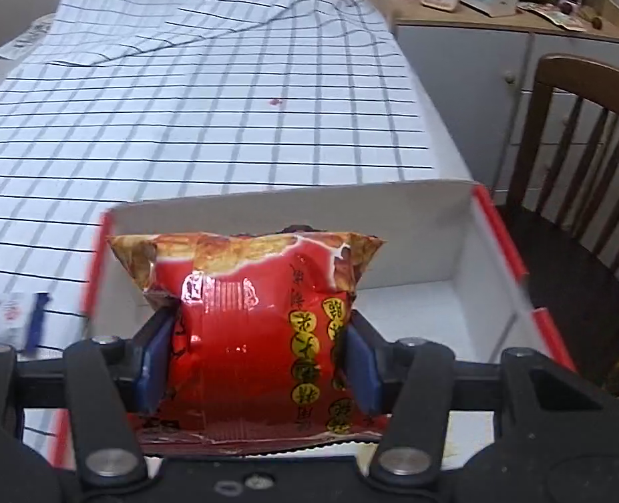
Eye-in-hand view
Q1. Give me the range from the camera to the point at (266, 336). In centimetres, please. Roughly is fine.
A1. 12 centimetres.

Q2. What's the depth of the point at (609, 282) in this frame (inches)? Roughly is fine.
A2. I'd say 33 inches.

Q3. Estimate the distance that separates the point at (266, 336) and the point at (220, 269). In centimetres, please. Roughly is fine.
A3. I get 2 centimetres.

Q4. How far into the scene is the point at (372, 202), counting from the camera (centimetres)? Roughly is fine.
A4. Its depth is about 36 centimetres.

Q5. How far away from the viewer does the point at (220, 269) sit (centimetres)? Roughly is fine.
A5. That's 13 centimetres.

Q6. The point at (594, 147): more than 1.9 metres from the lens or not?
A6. No.

